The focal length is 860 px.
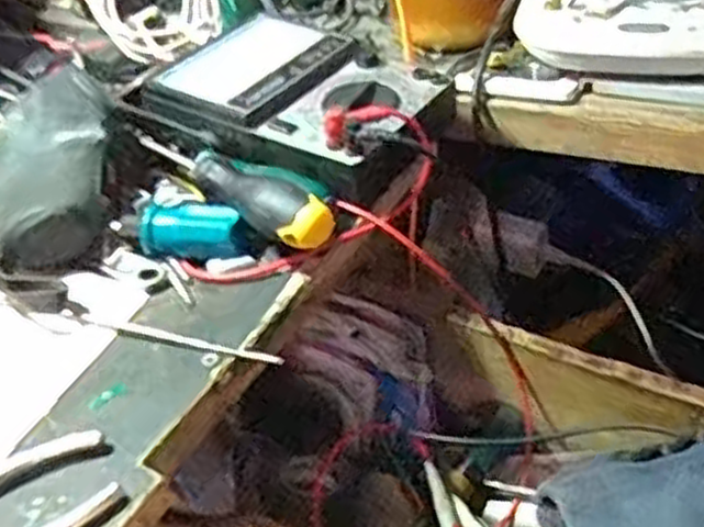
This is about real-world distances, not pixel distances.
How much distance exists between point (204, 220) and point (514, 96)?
215mm

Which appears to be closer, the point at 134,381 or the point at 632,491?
the point at 632,491

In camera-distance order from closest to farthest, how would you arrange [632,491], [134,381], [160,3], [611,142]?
[632,491]
[134,381]
[611,142]
[160,3]

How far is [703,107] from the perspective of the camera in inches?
19.35

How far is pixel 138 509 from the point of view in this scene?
0.37 metres

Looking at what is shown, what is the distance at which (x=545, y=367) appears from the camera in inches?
19.98

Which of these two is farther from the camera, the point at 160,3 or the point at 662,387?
the point at 160,3

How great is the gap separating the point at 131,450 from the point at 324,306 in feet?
0.64

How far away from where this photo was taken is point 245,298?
45.1 centimetres

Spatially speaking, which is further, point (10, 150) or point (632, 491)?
point (10, 150)

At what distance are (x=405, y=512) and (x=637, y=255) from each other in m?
0.37

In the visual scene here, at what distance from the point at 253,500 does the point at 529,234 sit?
26.4 cm

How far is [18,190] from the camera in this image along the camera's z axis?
497 mm

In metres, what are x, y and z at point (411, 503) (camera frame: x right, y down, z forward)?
(0.037, 0.140, 0.531)

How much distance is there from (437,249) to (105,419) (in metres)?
0.31

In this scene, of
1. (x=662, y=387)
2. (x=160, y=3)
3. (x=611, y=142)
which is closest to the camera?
(x=662, y=387)

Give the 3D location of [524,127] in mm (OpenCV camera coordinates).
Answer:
(112, -88, 543)

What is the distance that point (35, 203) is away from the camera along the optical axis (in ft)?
1.59

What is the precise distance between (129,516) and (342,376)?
215mm

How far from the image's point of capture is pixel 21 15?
0.69 m

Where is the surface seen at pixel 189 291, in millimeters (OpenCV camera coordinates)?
(-81, 13, 464)

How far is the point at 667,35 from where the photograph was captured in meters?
0.51

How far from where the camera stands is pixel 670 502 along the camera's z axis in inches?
13.68
